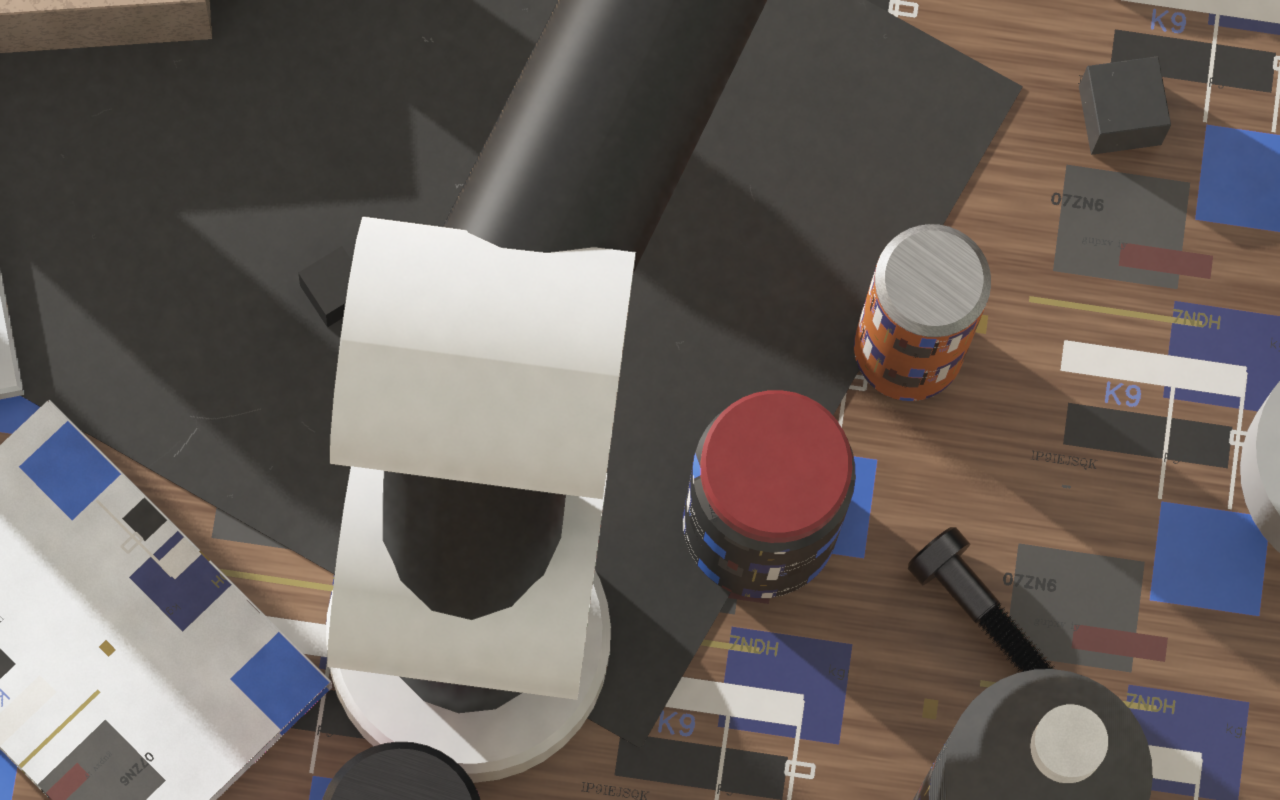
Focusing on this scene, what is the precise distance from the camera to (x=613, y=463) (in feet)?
7.61

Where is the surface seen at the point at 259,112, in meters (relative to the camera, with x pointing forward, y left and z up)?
(2.354, 0.184, 0.139)

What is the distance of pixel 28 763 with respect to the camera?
2259 millimetres

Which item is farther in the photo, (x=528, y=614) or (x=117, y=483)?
(x=117, y=483)

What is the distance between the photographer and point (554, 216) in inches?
76.02

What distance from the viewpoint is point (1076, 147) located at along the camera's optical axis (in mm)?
2366

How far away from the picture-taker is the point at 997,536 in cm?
231.9

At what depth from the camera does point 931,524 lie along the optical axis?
232.0 centimetres

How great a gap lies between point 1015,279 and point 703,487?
240 millimetres

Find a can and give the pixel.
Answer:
(921, 312)

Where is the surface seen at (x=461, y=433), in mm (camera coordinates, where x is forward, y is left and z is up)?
(1907, 70, -13)

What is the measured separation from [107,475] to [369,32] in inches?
10.09

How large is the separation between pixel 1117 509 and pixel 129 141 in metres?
0.51

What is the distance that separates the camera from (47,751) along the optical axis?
7.418 feet

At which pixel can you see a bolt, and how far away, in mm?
(974, 597), 2289 mm

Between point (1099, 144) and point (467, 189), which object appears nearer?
point (467, 189)

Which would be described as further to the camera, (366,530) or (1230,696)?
(1230,696)

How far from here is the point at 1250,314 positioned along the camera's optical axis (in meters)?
2.35

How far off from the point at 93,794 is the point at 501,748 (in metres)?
0.19
